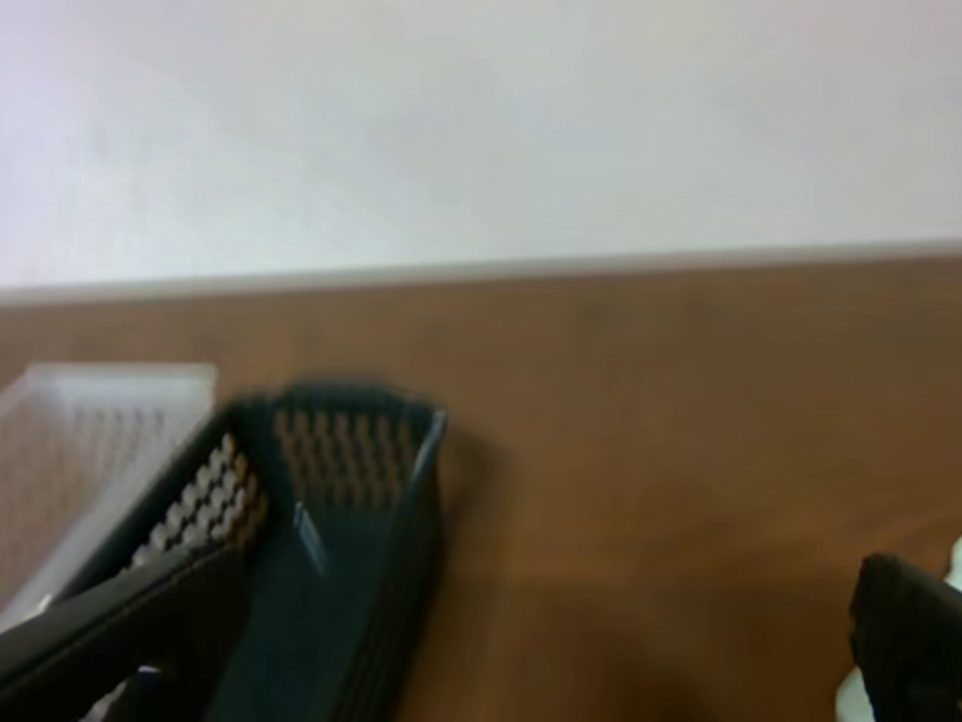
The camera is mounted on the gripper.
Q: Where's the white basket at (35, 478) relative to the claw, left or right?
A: Looks like left.
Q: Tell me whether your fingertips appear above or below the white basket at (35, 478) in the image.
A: In the image, the fingertips are below the white basket at (35, 478).
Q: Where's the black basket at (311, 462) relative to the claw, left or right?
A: Looks like left.
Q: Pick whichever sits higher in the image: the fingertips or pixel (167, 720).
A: In the image, the fingertips appear higher than pixel (167, 720).
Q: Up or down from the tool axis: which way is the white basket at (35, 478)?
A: Move the gripper down.
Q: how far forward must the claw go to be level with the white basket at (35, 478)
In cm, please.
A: Something like 25.3 cm.
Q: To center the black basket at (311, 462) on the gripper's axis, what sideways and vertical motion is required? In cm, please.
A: Move the gripper 13.3 cm to the left and 13.6 cm down.
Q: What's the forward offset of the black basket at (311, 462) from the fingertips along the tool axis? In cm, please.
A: Around 23.8 cm to go.
